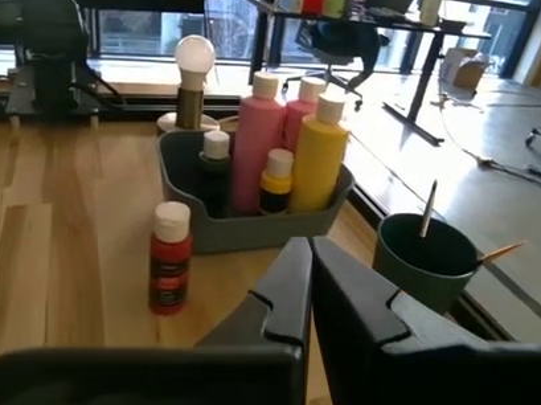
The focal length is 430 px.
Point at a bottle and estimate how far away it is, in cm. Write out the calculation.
Location: (322, 147)
Opposite edges: (307, 210), (332, 96)
Span in the image = sqrt((332 - 307)**2 + (210 - 96)**2) = 117 px
True span ~ 12.5 cm
Depth = focal length * true span / span in the image = 430 * 12.5 / 117 = 45.9 cm
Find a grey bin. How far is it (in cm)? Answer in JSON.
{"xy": [233, 233], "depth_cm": 43.4}
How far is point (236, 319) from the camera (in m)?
0.065
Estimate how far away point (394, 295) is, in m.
0.072
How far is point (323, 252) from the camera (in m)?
0.094
